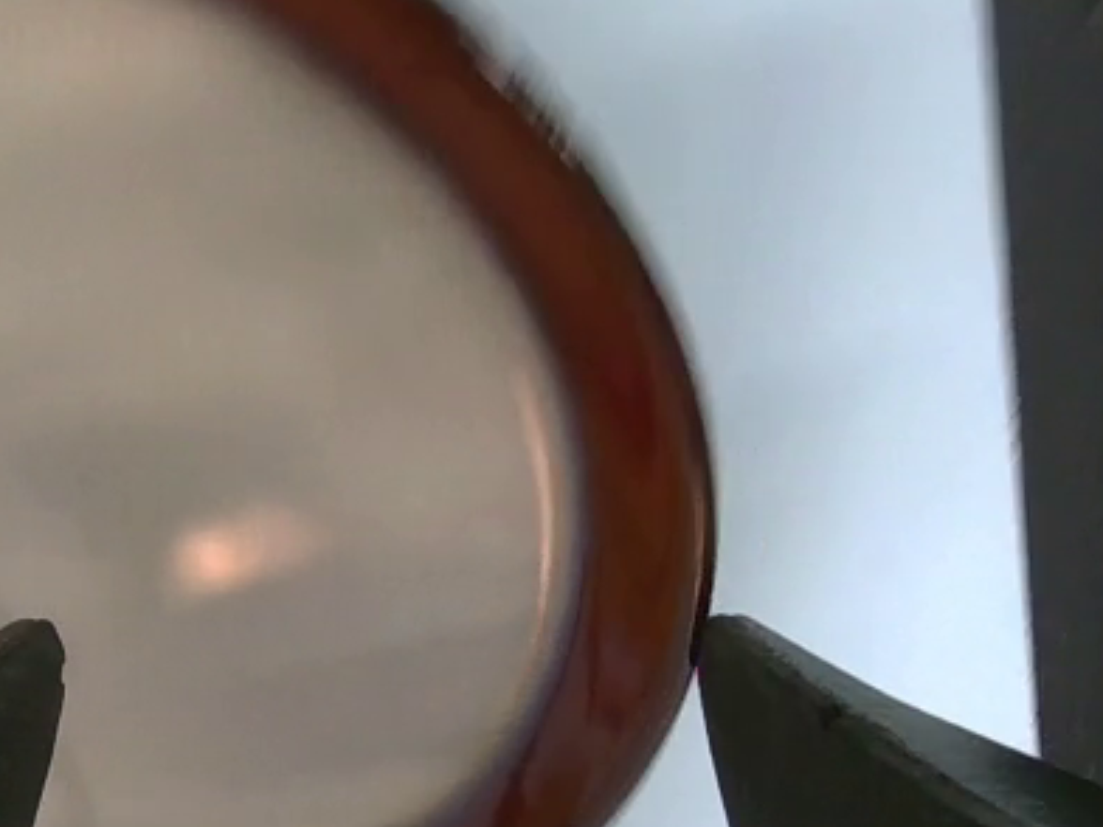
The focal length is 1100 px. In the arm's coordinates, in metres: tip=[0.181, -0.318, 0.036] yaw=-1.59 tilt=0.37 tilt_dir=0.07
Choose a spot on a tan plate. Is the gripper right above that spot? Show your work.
Tan plate: pixel (37, 234)
Spot straight below the gripper: (380, 602)
Error right in the image ≈ -0.040 m
Error up in the image ≈ 0.054 m
Image right, in the arm's axes = (cos(yaw), sin(yaw)) = (cos(-1.59), sin(-1.59)) = (-0.019, -1.000)
Image up, in the arm's axes = (-sin(yaw), cos(yaw)) = (1.000, -0.019)
Move = error right · image right + error up · image up = -0.040 · (-0.019, -1.000) + 0.054 · (1.000, -0.019) = (0.055, 0.039) m
New position = tip + move = (0.181, -0.318) + (0.055, 0.039) = (0.236, -0.279) m
Length of the move = √(0.055² + 0.039²) = 0.067 m
Lined up (within 0.02 m)? 0.067 ≥ 0.02, so no
